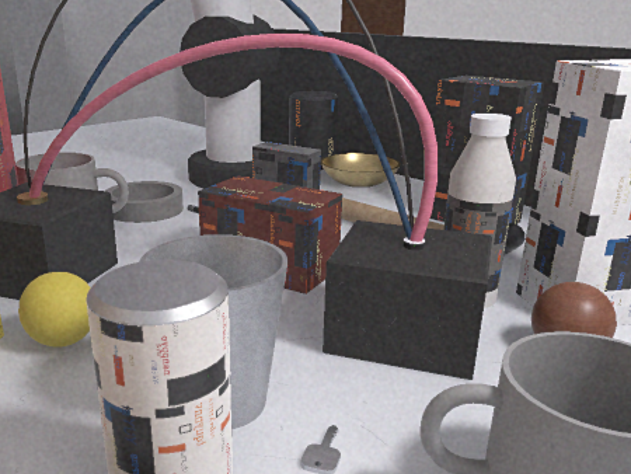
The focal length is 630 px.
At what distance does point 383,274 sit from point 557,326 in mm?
130

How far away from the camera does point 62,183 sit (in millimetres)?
667

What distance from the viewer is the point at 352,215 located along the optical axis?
29.13 inches

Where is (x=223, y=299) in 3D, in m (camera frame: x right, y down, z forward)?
(-0.042, 0.029, 0.288)

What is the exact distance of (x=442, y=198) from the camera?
759 millimetres

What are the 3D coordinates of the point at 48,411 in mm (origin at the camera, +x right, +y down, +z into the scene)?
(-172, 112, 391)

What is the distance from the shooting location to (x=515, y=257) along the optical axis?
0.668m

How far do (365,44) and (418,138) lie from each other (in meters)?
0.196

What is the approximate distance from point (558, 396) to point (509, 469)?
74 mm

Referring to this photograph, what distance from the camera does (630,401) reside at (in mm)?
347

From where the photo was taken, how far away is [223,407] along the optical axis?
30.4 cm

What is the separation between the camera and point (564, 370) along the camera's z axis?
1.174ft

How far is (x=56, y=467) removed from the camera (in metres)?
0.343

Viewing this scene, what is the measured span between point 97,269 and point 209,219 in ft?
0.381

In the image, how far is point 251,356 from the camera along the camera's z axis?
365 millimetres

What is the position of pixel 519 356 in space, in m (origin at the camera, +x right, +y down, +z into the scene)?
(0.108, 0.064, 0.342)
